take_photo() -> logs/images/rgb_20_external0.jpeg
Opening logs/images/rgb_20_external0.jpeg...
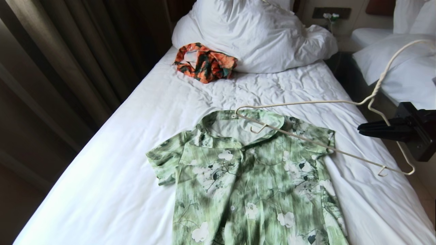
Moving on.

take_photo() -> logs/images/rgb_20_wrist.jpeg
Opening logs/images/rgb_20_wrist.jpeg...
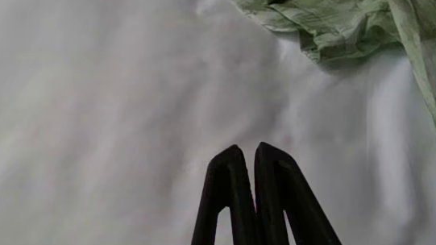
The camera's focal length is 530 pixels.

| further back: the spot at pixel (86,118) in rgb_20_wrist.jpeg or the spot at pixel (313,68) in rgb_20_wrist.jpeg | spot at pixel (313,68) in rgb_20_wrist.jpeg |
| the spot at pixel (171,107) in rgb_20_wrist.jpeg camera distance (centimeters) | 37 |
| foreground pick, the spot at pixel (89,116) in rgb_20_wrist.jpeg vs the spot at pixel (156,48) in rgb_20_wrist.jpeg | spot at pixel (89,116) in rgb_20_wrist.jpeg |
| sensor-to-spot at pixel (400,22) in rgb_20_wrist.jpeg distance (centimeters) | 40 |
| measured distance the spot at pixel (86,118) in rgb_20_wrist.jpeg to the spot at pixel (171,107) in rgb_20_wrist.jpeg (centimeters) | 6 |
